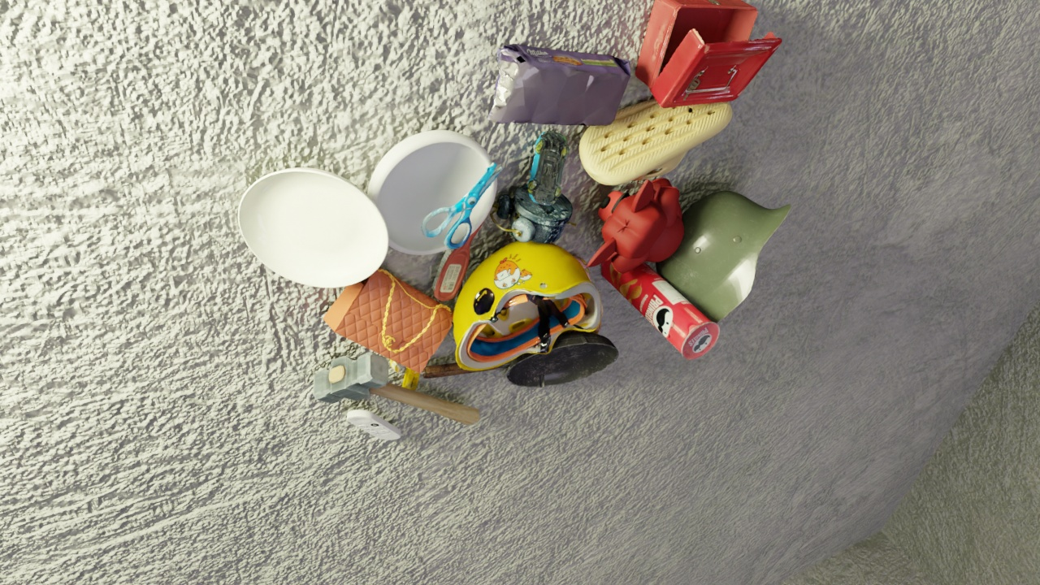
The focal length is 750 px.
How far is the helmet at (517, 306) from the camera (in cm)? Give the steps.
Edges: (453, 308), (601, 308)
True size across the view ≈ 22.6 cm
Size in the image = 601 − 453 = 148 px
Distance from the camera = focal length × true size ÷ size in the image = 750 × 22.6 ÷ 148 = 114.5 cm
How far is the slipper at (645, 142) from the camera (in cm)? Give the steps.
Edges: (581, 163), (732, 113)
True size across the view ≈ 23.7 cm
Size in the image = √((732 − 581)² + (163 − 113)²) = 159 px
Distance from the camera = focal length × true size ÷ size in the image = 750 × 23.7 ÷ 159 = 111.8 cm
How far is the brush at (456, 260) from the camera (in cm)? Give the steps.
Edges: (475, 229), (451, 299)
True size across the view ≈ 10.9 cm
Size in the image = √((475 − 451)² + (299 − 229)²) = 74 px
Distance from the camera = focal length × true size ÷ size in the image = 750 × 10.9 ÷ 74 = 110.5 cm
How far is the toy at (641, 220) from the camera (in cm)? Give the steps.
Edges: (588, 265), (677, 189)
True size across the view ≈ 18.2 cm
Size in the image = √((677 − 588)² + (265 − 189)²) = 117 px
Distance from the camera = focal length × true size ÷ size in the image = 750 × 18.2 ÷ 117 = 116.7 cm
